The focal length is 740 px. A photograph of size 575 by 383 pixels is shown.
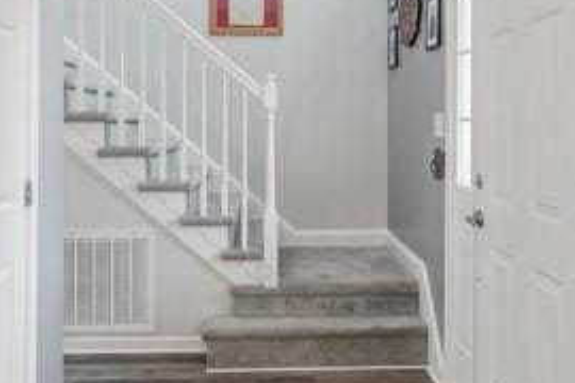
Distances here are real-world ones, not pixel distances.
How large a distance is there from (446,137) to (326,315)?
45.3 inches

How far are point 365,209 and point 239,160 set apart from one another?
3.17 ft

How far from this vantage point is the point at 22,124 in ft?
7.85

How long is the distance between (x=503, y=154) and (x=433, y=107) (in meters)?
1.15

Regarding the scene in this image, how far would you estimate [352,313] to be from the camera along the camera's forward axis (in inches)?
154

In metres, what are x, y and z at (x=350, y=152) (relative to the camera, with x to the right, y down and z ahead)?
(0.44, -0.28, 5.13)

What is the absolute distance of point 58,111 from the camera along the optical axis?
2824 millimetres

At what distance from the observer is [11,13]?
227cm

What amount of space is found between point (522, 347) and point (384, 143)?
109 inches

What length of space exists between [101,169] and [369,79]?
2.09 metres

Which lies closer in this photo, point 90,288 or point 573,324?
point 573,324

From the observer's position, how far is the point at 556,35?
2101mm

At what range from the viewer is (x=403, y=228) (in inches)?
179

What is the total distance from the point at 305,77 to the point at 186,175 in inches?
48.6

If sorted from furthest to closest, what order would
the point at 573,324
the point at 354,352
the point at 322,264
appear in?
1. the point at 322,264
2. the point at 354,352
3. the point at 573,324

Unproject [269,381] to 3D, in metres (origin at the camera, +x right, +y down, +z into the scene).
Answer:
(-0.09, 0.89, 3.56)

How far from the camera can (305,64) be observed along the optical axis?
504 cm

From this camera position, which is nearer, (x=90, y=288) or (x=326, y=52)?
(x=90, y=288)

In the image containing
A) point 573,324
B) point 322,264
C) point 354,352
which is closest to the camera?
point 573,324

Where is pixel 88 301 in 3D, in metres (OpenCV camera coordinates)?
(-1.04, 0.57, 3.89)

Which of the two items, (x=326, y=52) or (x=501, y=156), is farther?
(x=326, y=52)

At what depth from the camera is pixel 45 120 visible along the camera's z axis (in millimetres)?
2655

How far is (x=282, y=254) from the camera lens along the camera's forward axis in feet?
15.7
